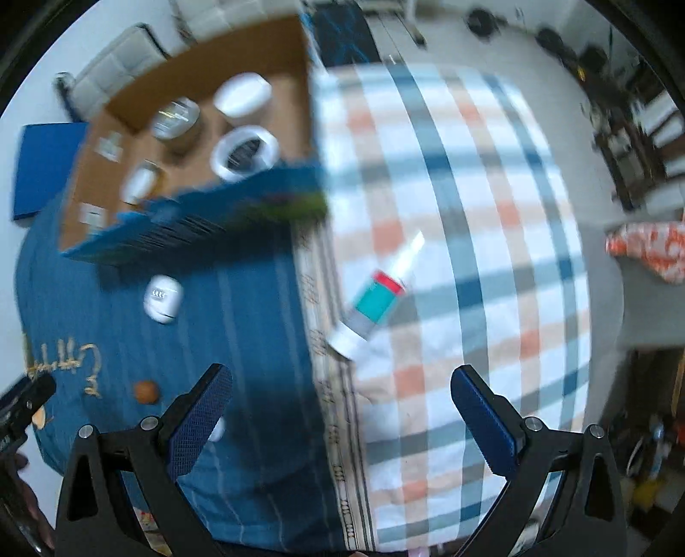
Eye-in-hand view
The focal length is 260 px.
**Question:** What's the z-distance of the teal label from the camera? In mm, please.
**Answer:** 216 mm

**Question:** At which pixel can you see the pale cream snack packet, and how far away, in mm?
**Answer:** There isn't a pale cream snack packet in this view.

